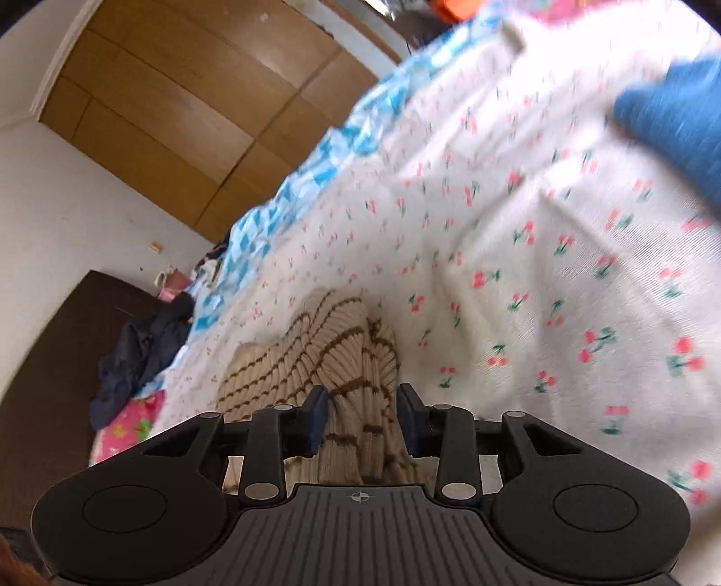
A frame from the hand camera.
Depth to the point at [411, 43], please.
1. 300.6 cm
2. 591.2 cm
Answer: 1
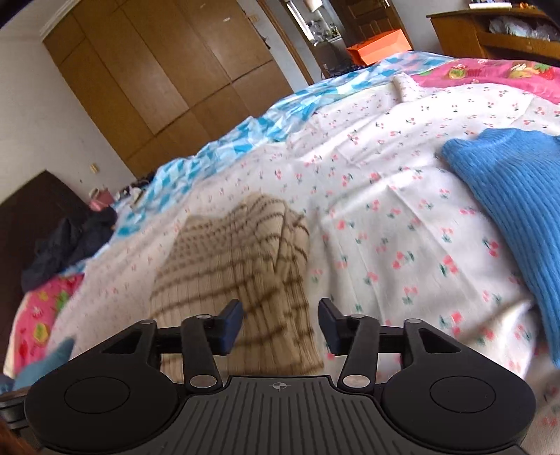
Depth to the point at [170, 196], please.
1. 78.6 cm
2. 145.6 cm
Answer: 1
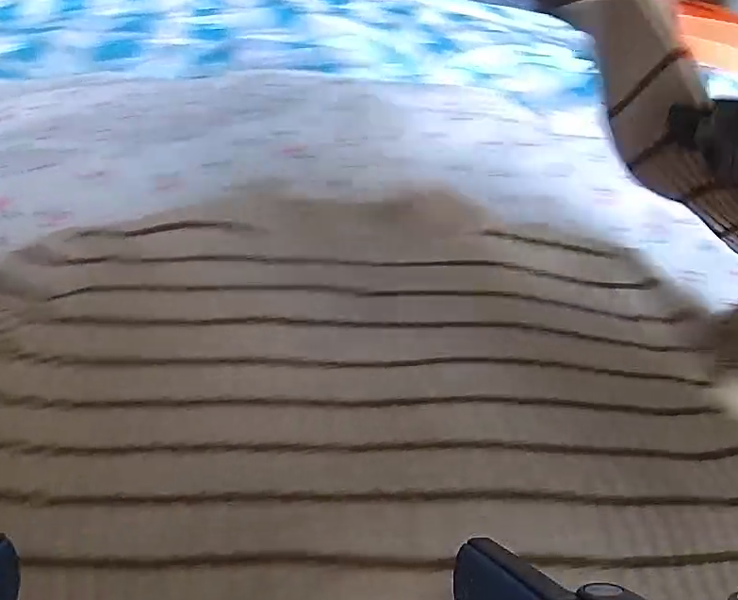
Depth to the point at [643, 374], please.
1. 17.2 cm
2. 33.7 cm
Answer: 2
